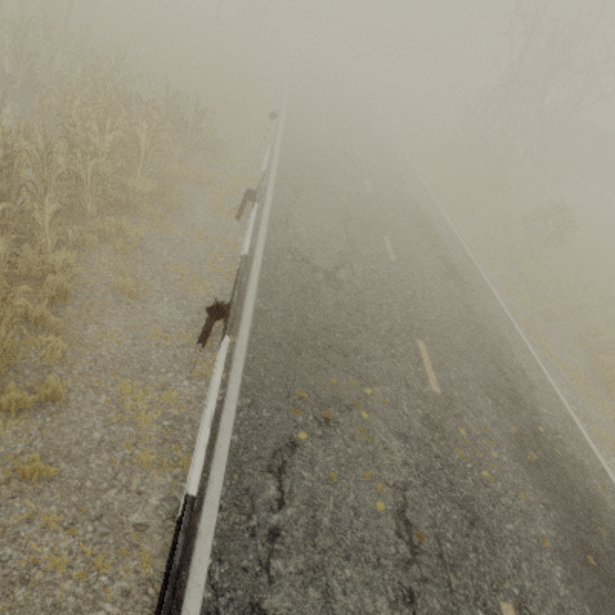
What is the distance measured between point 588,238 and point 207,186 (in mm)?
23012

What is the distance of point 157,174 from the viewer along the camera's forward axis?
1212 centimetres

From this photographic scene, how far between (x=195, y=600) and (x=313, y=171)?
14.7 m

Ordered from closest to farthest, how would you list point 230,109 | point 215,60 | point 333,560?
point 333,560 < point 230,109 < point 215,60

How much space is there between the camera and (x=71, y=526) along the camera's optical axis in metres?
4.64

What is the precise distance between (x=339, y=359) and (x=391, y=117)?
3414 cm

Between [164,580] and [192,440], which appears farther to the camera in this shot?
[192,440]

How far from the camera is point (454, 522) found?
6828 millimetres

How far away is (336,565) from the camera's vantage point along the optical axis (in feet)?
18.2

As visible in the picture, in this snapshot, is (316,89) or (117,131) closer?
(117,131)

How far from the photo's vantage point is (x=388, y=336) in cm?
1001

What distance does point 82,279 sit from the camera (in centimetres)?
726

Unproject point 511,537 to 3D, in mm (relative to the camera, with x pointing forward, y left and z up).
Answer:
(7093, -2691, -3073)

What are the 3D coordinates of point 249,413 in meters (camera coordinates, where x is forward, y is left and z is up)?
(6.81, 0.84, -1.45)

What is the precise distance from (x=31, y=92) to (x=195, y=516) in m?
13.6

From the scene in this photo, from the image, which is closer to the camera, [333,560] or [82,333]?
[333,560]

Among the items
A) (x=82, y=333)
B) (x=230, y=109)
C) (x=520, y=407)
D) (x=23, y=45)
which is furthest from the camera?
(x=230, y=109)

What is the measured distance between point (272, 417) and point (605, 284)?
18854 millimetres

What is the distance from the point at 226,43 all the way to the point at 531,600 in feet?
114

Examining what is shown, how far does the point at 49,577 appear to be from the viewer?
4353 millimetres

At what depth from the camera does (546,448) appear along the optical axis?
9.37 meters

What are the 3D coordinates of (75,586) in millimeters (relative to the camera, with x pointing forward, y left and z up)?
(4401, 2130, -2537)

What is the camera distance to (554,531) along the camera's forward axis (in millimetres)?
7615
